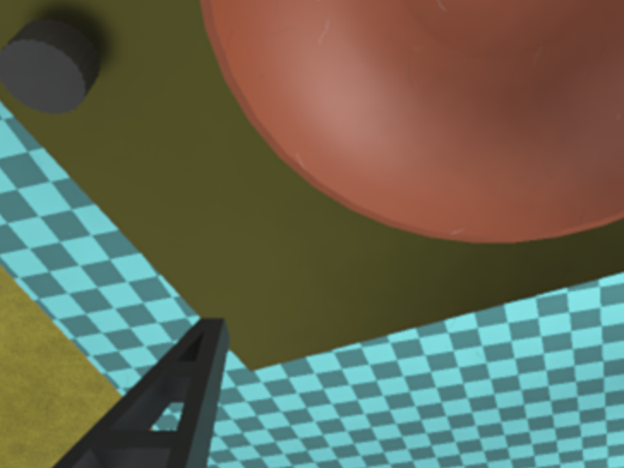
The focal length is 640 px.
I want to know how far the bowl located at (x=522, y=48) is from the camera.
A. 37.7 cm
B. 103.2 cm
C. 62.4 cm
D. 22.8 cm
D
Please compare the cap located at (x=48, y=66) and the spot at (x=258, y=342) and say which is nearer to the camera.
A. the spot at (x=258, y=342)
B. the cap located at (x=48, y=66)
B
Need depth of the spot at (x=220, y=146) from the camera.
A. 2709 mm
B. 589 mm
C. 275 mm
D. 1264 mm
C
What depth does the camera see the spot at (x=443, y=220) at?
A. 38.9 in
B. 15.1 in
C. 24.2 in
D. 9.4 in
D
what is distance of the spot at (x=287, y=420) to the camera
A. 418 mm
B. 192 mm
A
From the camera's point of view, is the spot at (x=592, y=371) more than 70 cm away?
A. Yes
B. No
B
